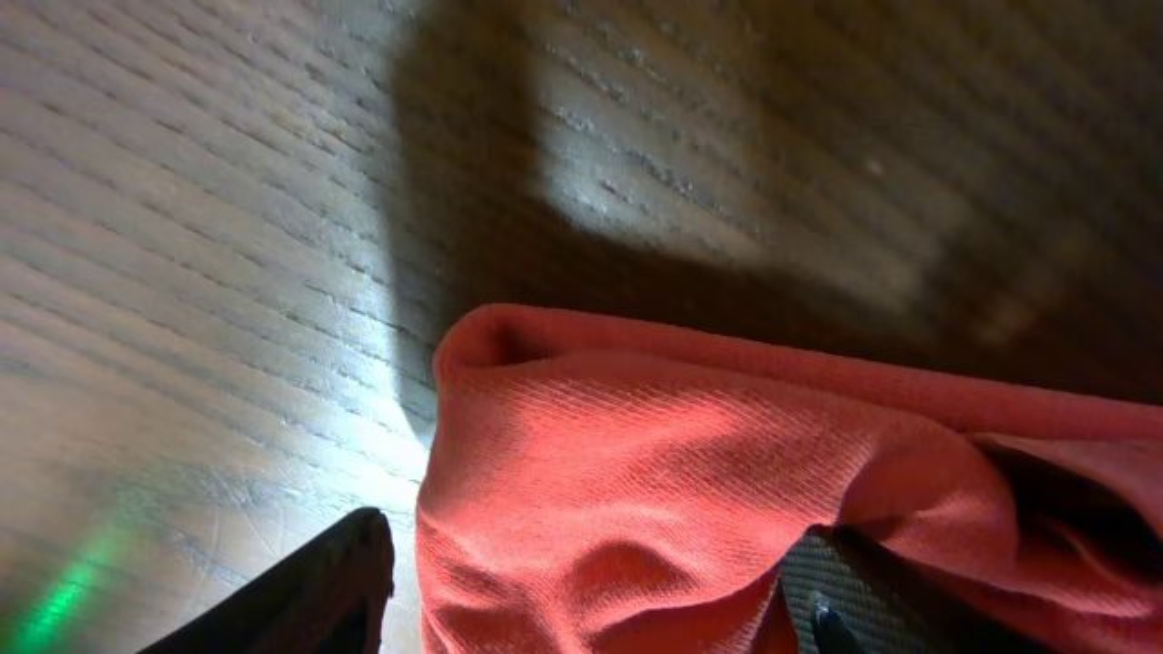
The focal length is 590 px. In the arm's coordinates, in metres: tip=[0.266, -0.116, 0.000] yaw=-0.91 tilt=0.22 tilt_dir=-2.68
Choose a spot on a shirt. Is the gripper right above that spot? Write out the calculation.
Shirt: pixel (727, 475)
Spot straight below the gripper: (579, 536)
Error right in the picture: about 0.020 m
Error up in the picture: about 0.021 m
Picture right, in the arm's axes = (cos(yaw), sin(yaw)) = (cos(-0.91), sin(-0.91)) = (0.614, -0.790)
Picture up, in the arm's axes = (-sin(yaw), cos(yaw)) = (0.790, 0.614)
Move = error right * picture right + error up * picture up = 0.020 * (0.614, -0.790) + 0.021 * (0.790, 0.614) = (0.029, -0.003) m
Goal = tip + move = (0.266, -0.116) + (0.029, -0.003) = (0.295, -0.119) m
Length of the move = sqrt(0.029^2 + (-0.003)^2) = 0.029 m
Lined up (within 0.02 m)? 0.029 >= 0.02, so no
